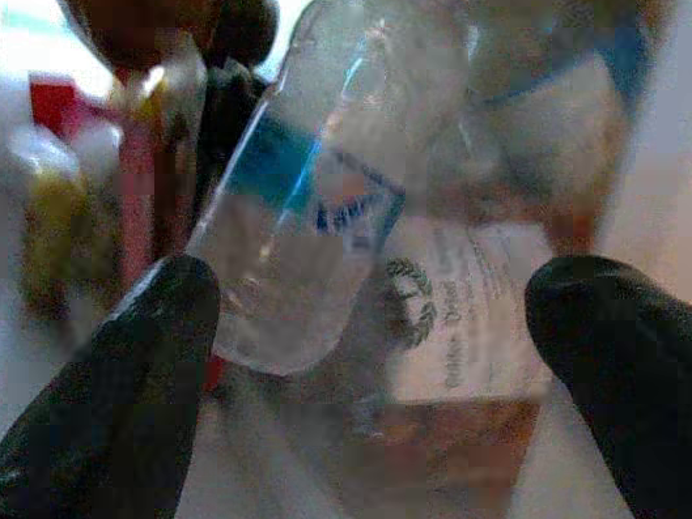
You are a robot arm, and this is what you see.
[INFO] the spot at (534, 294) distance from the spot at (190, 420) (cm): 6.6
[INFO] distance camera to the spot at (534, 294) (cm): 10.2
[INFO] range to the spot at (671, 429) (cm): 6.6
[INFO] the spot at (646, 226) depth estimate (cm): 9.7
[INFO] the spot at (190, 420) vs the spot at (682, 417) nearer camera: spot at (682, 417)
